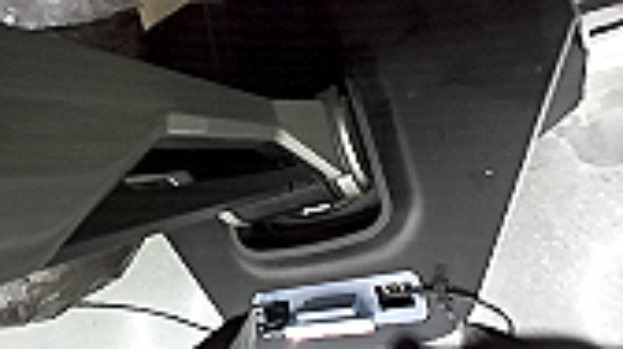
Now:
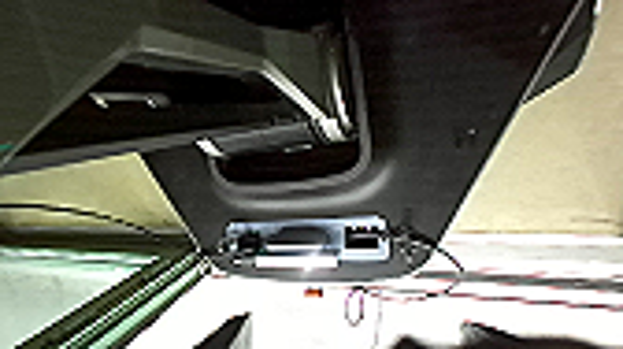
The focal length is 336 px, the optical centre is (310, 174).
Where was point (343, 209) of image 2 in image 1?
[371, 268]
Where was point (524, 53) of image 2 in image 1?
[525, 92]
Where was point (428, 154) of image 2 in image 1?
[449, 199]
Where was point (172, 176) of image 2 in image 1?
[194, 250]
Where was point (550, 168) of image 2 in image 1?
[580, 207]
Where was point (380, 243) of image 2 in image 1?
[416, 300]
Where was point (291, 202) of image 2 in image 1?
[314, 265]
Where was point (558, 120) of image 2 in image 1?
[575, 157]
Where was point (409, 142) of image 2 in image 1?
[428, 190]
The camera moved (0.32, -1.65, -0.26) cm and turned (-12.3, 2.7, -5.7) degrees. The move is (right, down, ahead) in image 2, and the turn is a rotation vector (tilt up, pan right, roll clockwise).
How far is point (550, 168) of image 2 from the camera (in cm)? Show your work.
In image 1: (580, 207)
Lens distortion: small
Without the rotation = (580, 207) rotated by (12.3, -2.7, 5.7) degrees = (553, 160)
Shift in y = 160 - 168 = -8 px, too small to triangulate
Depth by eye ≈ 62.5 cm
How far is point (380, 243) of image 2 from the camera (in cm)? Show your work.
In image 1: (416, 300)
Lens distortion: small
Without the rotation = (416, 300) rotated by (12.3, -2.7, 5.7) degrees = (385, 230)
Shift in y = 230 - 243 = -13 px
Pixels from centre = 230 - 174 = 56 px
Depth = (focal length · move down - pixels from centre · move ahead) / shift = (336 · (-1.65) - 56 · (-0.26)) / (-13) = (-554.4 - (-14.56)) / (-13) = -539.84 / (-13) = 41.5 cm
